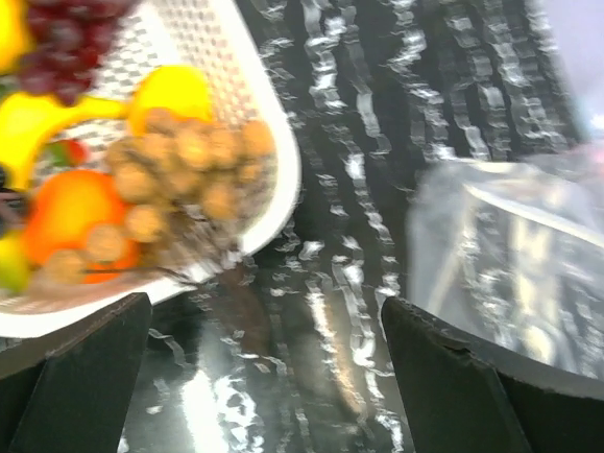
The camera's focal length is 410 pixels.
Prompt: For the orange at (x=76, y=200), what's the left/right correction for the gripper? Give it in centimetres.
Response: It comes to 11.5 centimetres left.

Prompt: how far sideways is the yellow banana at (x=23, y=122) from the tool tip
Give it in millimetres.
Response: 167 millimetres left to line up with the yellow banana at (x=23, y=122).

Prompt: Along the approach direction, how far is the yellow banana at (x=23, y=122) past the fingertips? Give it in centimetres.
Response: 16.1 centimetres more.

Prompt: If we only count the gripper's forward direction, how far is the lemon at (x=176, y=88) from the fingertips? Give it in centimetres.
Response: Around 20.4 centimetres to go.

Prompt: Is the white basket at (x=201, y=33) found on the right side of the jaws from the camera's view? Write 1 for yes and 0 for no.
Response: 0

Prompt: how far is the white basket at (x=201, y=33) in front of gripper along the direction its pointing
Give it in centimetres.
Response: 25.6 centimetres along the approach axis.

